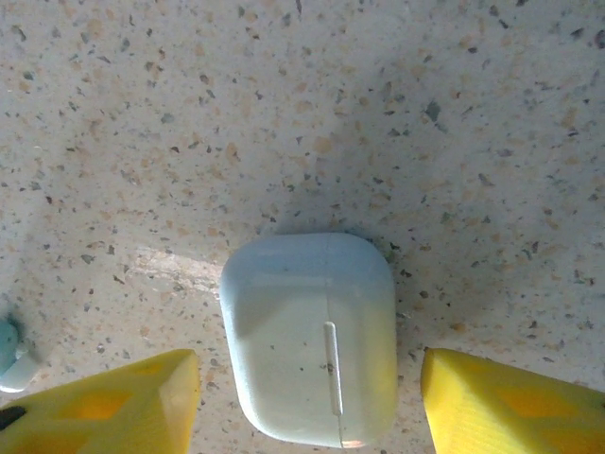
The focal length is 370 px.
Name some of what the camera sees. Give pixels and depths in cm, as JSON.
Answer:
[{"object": "white charging case", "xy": [311, 335], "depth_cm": 8.6}]

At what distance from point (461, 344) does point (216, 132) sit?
8.8cm

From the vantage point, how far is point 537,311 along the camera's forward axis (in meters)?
0.10

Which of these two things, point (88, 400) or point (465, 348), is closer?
point (88, 400)

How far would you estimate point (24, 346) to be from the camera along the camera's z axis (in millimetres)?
133

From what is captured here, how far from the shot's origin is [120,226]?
0.11m

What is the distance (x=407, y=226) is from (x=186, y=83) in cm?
6.8

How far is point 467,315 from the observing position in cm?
9.9

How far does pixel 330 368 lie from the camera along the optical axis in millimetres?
88

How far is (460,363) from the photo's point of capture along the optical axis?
7.9 cm

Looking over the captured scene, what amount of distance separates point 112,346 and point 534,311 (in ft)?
0.43

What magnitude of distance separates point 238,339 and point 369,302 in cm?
3.4

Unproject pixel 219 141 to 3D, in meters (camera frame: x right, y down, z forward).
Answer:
(-0.022, -0.024, 0.098)

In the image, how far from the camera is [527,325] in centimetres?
9.7

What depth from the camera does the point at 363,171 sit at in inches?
3.66

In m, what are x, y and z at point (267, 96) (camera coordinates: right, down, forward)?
(-0.009, -0.033, 0.092)

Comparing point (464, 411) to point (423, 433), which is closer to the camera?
point (464, 411)
